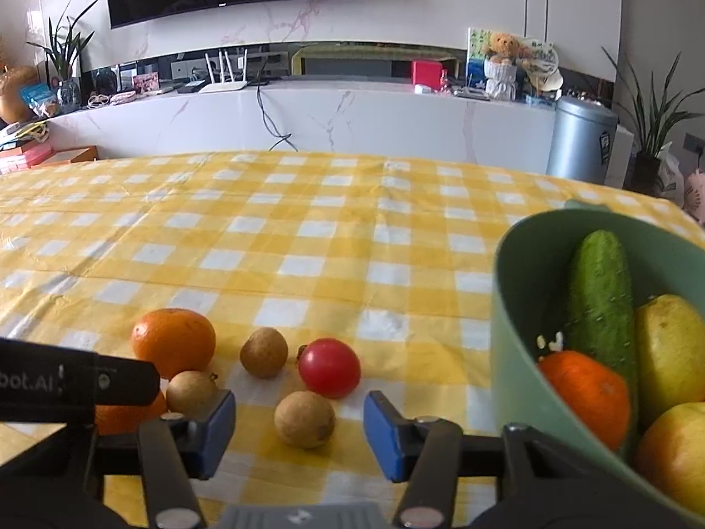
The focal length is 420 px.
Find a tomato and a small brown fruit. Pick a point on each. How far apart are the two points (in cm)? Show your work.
Tomato: pixel (327, 363), depth ≈ 20.0 cm
Small brown fruit: pixel (302, 416), depth ≈ 17.2 cm
Gap across the image ≈ 2.2 cm
Depth gap = 20.0 - 17.2 = 2.8 cm
Distance = √(gap across the image² + depth gap²) = √(2.2² + 2.8²) = 3.6 cm
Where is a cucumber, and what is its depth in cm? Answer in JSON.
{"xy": [599, 330], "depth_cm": 15.1}
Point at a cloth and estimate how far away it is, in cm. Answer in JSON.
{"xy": [373, 253], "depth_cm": 31.3}
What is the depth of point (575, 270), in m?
0.18
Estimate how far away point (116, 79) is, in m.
1.88
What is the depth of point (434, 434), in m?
0.09
